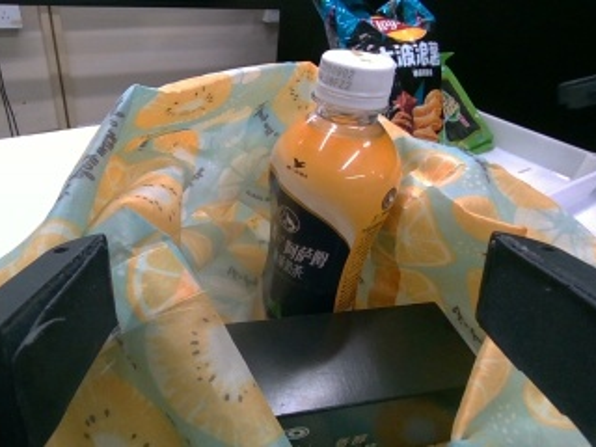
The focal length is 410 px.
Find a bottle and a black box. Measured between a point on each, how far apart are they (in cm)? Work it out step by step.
Bottle: at (336, 162), depth ≈ 16.7 cm
Black box: at (360, 371), depth ≈ 17.4 cm
Difference across the image ≈ 9.0 cm
Depth difference = 17.4 - 16.7 = 0.7 cm
Straight-line distance = √(difference across the image² + depth difference²) = √(9.0² + 0.7²) = 9.0 cm
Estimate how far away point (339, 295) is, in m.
0.20
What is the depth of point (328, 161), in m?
0.17
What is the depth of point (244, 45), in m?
1.82
